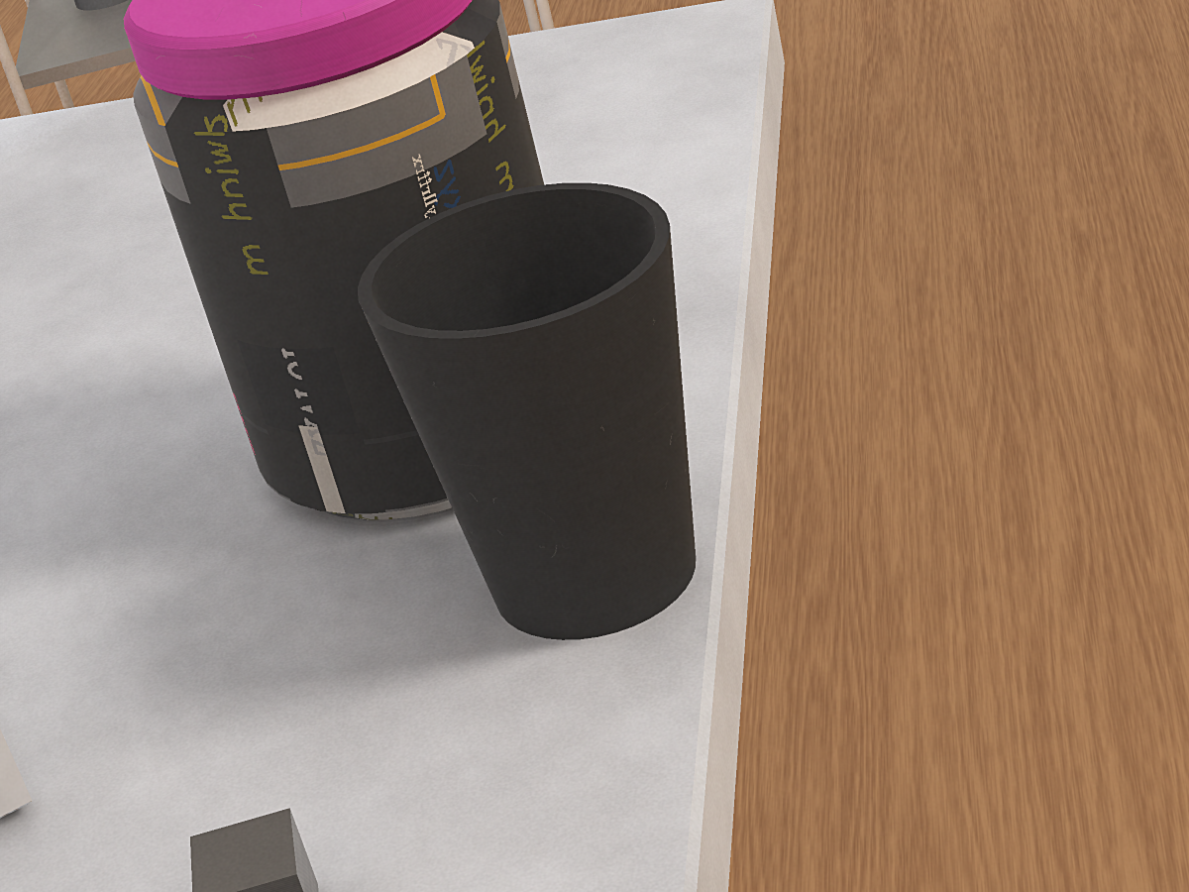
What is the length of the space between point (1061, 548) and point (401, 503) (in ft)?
4.202

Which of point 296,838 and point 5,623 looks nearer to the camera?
point 296,838

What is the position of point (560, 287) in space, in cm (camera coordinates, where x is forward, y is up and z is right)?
(49.6, 3.5, -0.8)

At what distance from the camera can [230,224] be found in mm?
501

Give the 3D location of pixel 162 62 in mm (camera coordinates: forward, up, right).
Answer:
(490, 85, -96)

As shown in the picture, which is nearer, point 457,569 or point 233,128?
point 233,128

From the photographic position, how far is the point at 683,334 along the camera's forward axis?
1.940 ft

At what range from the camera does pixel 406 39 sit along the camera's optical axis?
485 millimetres

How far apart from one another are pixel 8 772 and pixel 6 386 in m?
0.210

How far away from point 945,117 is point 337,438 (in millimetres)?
2021

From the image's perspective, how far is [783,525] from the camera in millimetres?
1851

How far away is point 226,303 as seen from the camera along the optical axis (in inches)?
20.44

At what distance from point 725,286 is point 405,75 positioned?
0.150m

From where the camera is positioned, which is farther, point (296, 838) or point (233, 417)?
point (233, 417)

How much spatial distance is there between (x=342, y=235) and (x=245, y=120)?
3.3 centimetres

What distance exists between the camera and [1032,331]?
2.033m

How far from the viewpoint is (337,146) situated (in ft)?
1.591

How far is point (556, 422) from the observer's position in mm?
448

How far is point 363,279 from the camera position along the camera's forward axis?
18.39 inches

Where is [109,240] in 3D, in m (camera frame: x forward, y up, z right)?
(0.727, 0.067, -0.159)

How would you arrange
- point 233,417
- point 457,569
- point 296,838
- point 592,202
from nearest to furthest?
point 296,838 < point 592,202 < point 457,569 < point 233,417

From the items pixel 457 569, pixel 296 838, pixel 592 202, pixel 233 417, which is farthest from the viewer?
pixel 233 417

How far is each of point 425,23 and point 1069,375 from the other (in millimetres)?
1538
